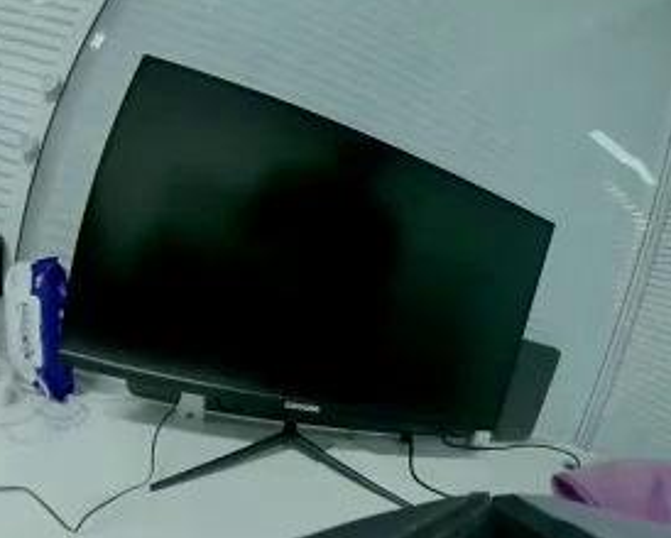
Which of these is closer to the viewer: the cloth at x=642, y=487 or the spot at x=407, y=289?
the cloth at x=642, y=487

What is the Euclidean distance between the spot at x=202, y=140 and the cloth at x=642, y=487? No need to be exact.
51 cm

From where this photo was taken, how far away is the spot at x=202, y=140? No need to be exact.
45 cm

How far away from the viewer does the spot at x=476, y=314 sit? No need to be exact.
51 cm

Can you tell how far the spot at x=253, y=50 is from the camera? No need to be exact.
61 cm

